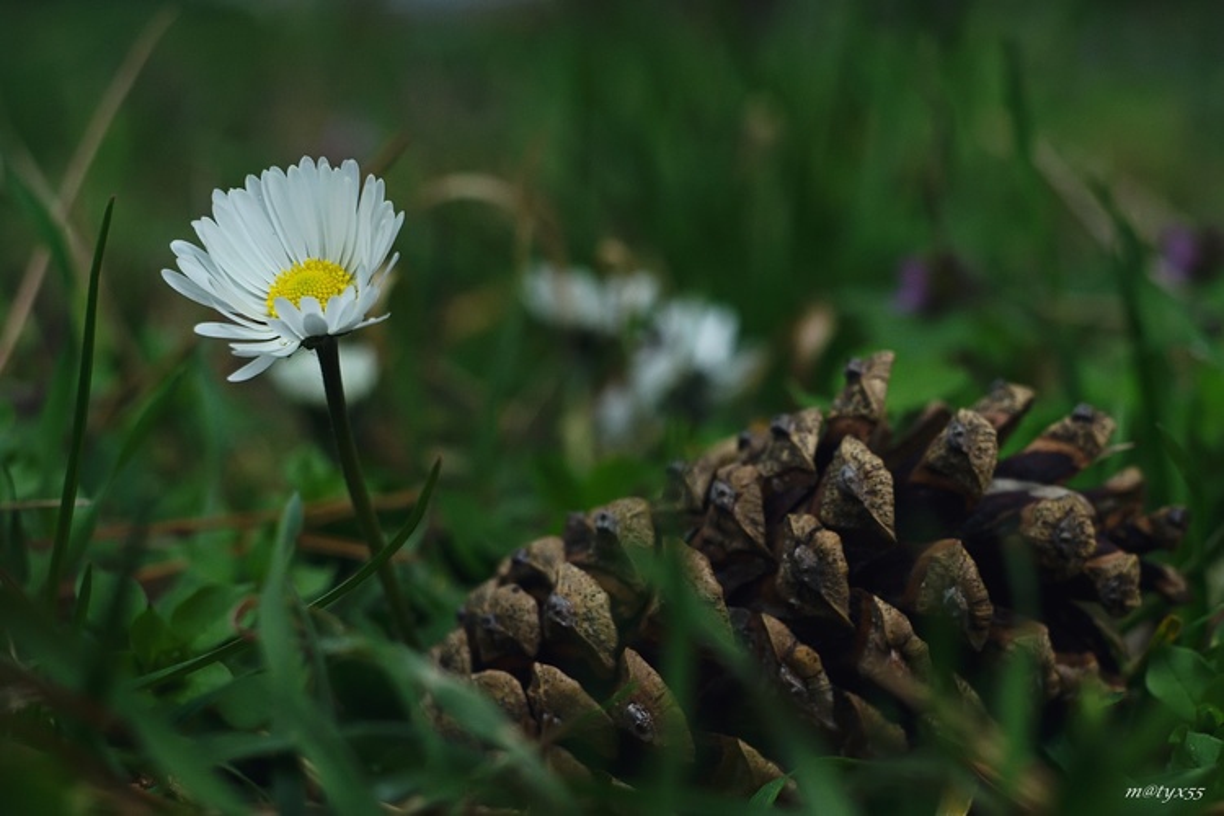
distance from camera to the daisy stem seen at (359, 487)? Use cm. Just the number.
18.5
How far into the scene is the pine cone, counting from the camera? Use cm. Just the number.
17.9
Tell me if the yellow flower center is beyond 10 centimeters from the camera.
Yes.
